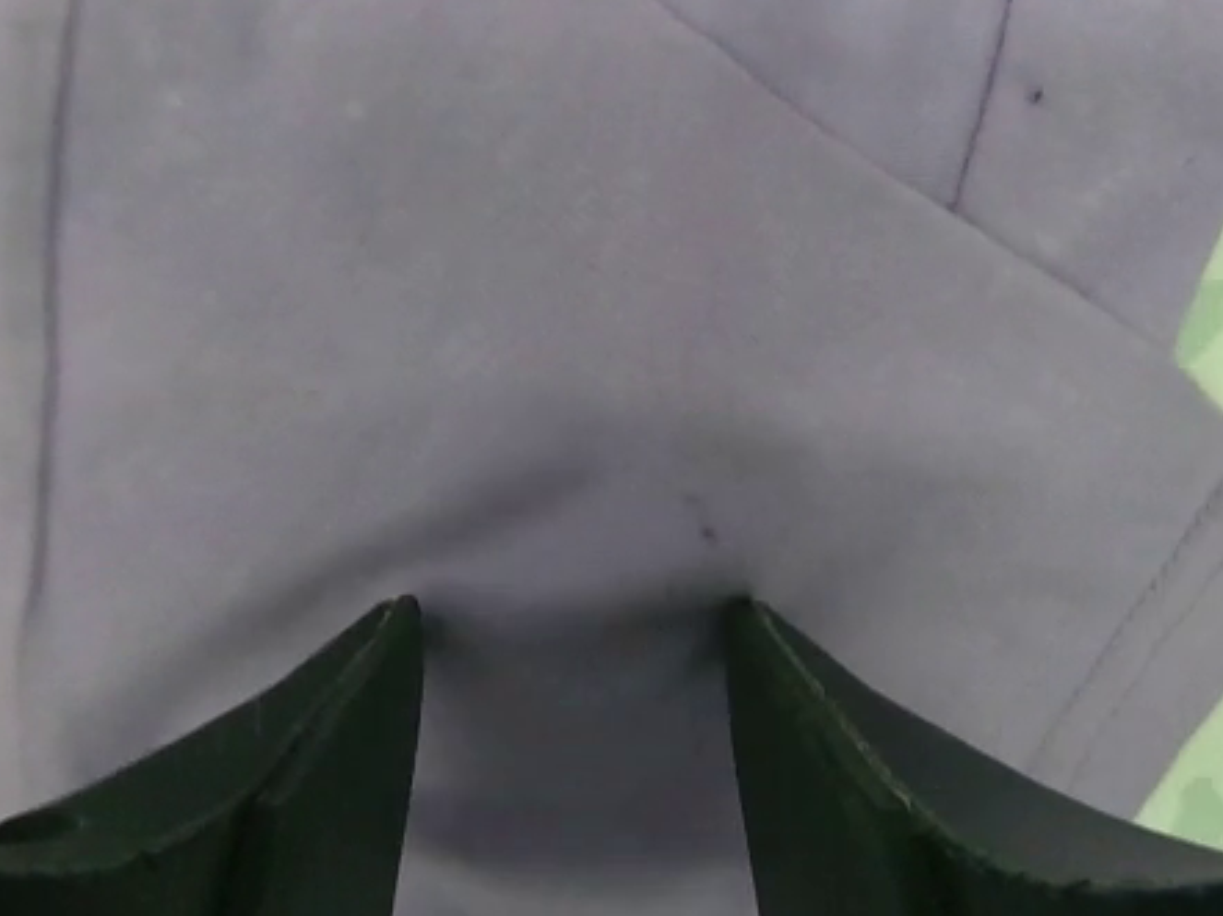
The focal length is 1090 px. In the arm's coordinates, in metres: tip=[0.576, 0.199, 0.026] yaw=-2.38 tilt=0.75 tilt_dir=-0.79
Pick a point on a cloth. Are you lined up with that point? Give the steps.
Cloth: at (222, 236)
Going straight down, the gripper lands at: (571, 622)
Error right in the picture ≈ -0.046 m
Error up in the picture ≈ 0.052 m
Picture right, in the arm's axes = (cos(yaw), sin(yaw)) = (cos(-2.38), sin(-2.38)) = (-0.724, -0.690)
Picture up, in the arm's axes = (-sin(yaw), cos(yaw)) = (0.690, -0.724)
Move = error right × picture right + error up × picture up = -0.046 × (-0.724, -0.690) + 0.052 × (0.690, -0.724) = (0.069, -0.006) m
Goal = tip + move = (0.576, 0.199) + (0.069, -0.006) = (0.645, 0.193) m
Distance to move = √(0.069² + (-0.006)²) = 0.069 m
Lined up (within 0.02 m)? 0.069 ≥ 0.02, so no
